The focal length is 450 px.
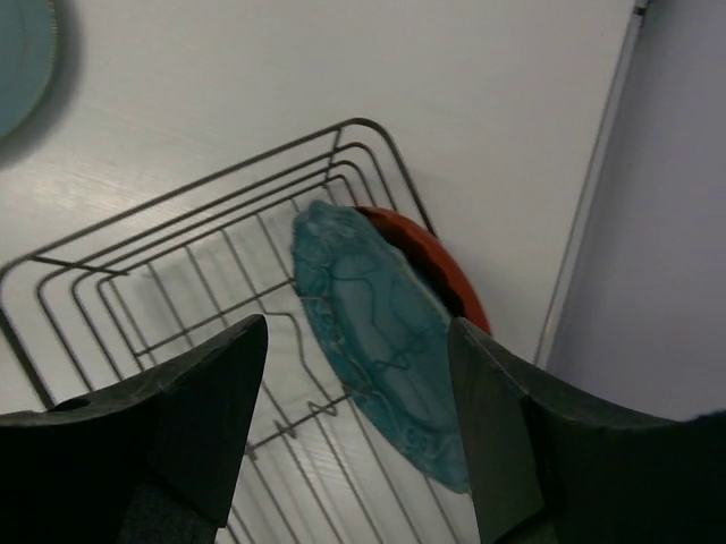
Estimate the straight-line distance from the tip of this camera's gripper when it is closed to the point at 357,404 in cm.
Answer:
24.2

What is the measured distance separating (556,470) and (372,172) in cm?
35.0

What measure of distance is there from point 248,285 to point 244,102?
155 millimetres

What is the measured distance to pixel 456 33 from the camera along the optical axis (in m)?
0.397

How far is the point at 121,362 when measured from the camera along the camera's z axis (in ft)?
1.222

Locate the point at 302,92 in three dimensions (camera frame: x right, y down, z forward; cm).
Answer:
(-6.1, -15.2, 38.2)

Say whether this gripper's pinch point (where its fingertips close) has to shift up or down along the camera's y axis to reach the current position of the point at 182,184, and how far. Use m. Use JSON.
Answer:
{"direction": "up", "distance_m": 0.090}

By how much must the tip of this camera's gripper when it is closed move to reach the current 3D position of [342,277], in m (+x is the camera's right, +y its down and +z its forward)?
(-0.017, -0.013, 0.173)

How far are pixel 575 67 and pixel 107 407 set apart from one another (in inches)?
18.24

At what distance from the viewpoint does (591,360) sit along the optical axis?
0.402 m

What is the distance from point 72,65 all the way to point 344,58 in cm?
22.2

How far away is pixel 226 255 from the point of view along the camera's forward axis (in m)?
0.379

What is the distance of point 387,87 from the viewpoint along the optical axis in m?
0.391

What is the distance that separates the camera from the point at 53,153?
0.359 metres

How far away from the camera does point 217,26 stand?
1.216 ft

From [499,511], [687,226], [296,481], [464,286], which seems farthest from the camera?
[296,481]

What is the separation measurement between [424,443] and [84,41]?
413 mm

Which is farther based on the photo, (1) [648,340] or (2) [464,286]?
(1) [648,340]

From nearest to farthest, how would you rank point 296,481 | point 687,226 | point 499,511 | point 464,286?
1. point 499,511
2. point 464,286
3. point 687,226
4. point 296,481

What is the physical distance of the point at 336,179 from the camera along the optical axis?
387 mm

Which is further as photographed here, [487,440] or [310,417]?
[310,417]

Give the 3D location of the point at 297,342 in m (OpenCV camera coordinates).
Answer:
(-0.066, 0.065, 0.390)

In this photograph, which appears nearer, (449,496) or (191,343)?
(191,343)

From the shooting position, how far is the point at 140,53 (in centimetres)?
36.4

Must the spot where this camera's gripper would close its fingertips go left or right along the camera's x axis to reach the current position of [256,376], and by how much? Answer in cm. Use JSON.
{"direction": "left", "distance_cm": 3.0}

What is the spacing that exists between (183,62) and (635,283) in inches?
16.71

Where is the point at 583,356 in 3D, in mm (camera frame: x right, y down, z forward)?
(197, 82, 413)
